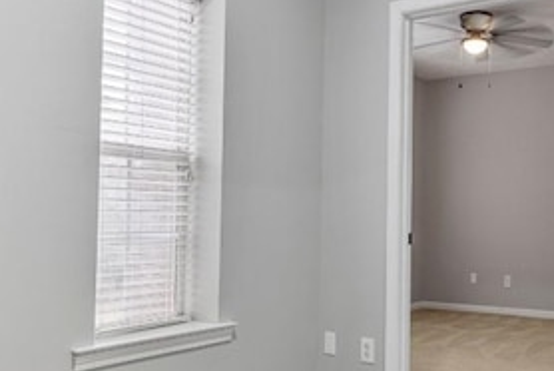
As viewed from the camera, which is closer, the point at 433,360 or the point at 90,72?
the point at 90,72

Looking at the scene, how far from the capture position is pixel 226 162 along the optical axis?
286 cm

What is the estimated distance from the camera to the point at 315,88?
3308 millimetres

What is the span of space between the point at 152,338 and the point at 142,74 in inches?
39.5

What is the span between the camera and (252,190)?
9.74ft

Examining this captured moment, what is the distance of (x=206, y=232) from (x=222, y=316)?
36 centimetres

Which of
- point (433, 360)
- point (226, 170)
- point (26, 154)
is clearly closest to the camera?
point (26, 154)

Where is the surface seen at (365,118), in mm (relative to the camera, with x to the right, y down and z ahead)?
(437, -323, 3182)

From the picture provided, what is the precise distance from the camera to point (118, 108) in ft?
8.54

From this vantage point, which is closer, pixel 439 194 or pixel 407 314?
pixel 407 314

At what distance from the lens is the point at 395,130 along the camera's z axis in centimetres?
306

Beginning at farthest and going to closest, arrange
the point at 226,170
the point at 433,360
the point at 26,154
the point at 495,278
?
the point at 495,278, the point at 433,360, the point at 226,170, the point at 26,154

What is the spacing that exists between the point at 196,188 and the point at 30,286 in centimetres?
81

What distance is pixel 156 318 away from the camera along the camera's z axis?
8.94ft

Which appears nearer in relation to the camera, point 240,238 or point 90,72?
point 90,72

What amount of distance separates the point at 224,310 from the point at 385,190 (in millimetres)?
922

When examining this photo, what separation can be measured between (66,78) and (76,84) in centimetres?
4

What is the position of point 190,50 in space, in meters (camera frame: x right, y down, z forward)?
(-0.34, -0.55, 2.86)

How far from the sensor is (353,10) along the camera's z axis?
10.8 feet

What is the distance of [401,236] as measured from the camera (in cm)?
304

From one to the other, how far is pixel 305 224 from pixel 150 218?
827 millimetres

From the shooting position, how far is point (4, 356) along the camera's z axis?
2.15 metres

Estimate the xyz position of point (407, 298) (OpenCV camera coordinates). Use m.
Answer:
(0.63, 0.54, 3.08)
